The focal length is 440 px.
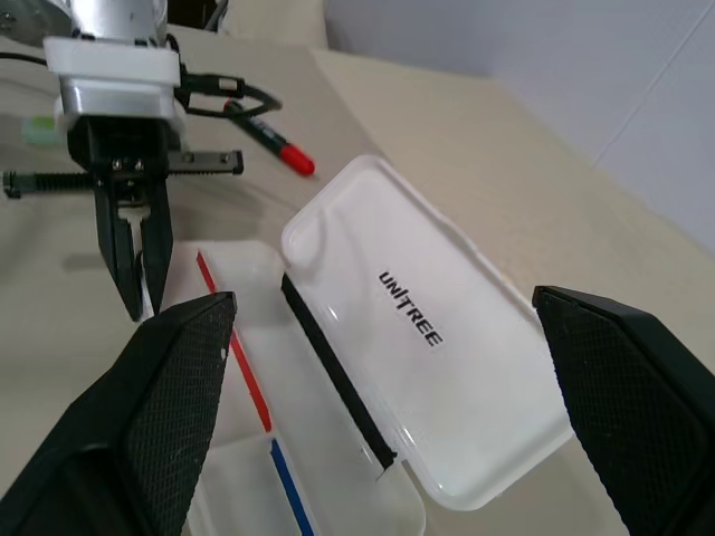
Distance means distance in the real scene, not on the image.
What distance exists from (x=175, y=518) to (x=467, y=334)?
0.15 m

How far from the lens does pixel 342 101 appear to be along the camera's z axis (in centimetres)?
52.7

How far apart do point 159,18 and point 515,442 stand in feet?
0.83

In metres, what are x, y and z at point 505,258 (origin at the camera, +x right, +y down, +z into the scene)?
(0.138, -0.008, 0.394)

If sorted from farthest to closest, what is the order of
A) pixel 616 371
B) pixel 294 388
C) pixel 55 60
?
pixel 294 388
pixel 55 60
pixel 616 371

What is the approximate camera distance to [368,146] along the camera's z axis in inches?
18.30

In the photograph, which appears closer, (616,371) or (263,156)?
(616,371)

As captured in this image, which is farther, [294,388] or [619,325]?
[294,388]

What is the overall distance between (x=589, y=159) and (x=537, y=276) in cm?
37.5

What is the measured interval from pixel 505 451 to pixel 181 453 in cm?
15.1

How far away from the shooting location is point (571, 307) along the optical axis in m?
0.09

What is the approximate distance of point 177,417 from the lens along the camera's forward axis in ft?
0.23

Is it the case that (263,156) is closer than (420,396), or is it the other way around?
(420,396)

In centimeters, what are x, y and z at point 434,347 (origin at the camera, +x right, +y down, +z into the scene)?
(3.9, 3.8, 20.8)

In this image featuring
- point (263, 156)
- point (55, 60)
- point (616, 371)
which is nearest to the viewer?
point (616, 371)

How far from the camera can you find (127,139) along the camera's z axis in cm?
20.3

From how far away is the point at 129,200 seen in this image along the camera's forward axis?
0.22m

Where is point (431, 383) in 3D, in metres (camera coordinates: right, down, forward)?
(0.037, 0.054, 0.204)

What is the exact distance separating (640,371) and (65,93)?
21.9 cm

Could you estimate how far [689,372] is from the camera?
0.06 meters

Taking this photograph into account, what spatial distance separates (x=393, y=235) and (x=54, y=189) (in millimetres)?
185

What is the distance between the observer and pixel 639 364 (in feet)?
0.22

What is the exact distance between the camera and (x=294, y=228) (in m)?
0.27
